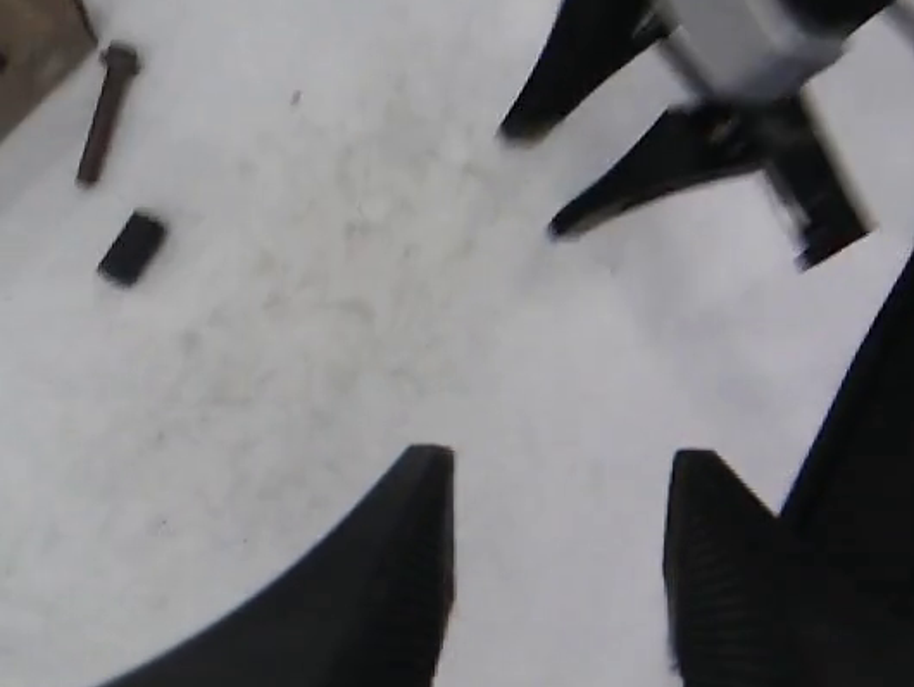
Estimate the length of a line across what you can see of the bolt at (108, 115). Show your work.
Actual span ≈ 7.4 cm
Opposite edges: (95, 182), (123, 43)
Span in pixels = √((123 − 95)² + (182 − 43)²) = 142 px
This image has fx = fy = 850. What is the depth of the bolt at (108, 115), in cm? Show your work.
Depth = focal length × actual span / span in pixels = 850 × 7.4 / 142 = 44.3 cm
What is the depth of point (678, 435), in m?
0.44
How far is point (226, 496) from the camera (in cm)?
39.8
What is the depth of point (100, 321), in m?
0.41
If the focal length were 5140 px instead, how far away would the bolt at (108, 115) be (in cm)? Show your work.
Depth = focal length × actual span / span in pixels = 5140 × 7.4 / 142 = 267.9 cm
